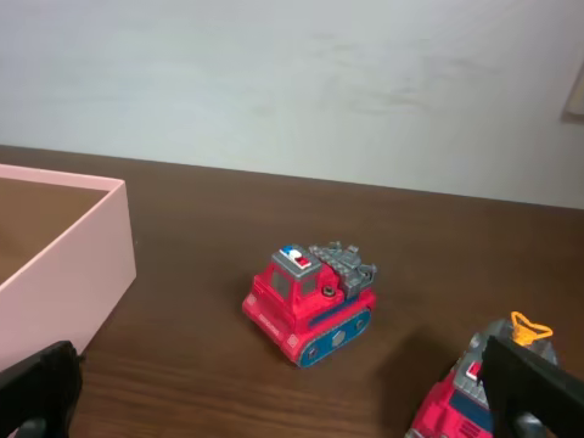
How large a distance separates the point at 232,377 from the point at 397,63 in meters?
0.445

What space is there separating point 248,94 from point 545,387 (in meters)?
0.550

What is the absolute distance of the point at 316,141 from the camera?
59.6 cm

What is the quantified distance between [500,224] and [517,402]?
1.731ft

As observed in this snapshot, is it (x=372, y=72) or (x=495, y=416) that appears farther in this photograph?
(x=372, y=72)

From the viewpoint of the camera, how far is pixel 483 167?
0.595 meters

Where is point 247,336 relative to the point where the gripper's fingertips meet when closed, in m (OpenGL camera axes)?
(-0.032, -0.063, -0.231)

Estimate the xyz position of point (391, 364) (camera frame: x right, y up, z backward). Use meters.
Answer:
(0.078, -0.115, -0.317)

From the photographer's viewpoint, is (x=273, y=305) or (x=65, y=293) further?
(x=273, y=305)

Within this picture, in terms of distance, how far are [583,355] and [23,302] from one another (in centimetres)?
42.7

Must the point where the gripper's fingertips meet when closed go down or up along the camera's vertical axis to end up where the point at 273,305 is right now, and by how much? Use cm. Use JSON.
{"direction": "down", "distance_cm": 3.2}

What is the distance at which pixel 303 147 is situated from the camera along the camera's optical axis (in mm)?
602

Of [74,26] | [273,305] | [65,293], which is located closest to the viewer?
[65,293]

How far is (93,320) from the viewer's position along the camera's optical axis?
0.303m

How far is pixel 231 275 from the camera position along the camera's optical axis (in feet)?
1.293

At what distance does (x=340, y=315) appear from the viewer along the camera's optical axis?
30.9 cm

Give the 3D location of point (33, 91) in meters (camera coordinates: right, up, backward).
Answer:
(-0.402, 0.198, -0.586)

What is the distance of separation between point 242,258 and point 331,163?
255mm

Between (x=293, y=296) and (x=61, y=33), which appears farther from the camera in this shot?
(x=61, y=33)

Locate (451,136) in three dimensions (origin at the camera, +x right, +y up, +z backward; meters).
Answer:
(0.228, 0.117, -0.576)

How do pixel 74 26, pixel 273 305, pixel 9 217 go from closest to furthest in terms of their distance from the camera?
pixel 273 305 → pixel 9 217 → pixel 74 26

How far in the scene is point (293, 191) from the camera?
0.575 metres

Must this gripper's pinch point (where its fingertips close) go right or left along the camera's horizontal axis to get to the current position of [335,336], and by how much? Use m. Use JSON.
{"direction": "right", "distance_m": 0.039}

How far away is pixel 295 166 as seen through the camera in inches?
24.33

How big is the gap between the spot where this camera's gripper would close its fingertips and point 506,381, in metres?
0.050

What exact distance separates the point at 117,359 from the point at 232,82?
409 mm

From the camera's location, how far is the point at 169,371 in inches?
11.36
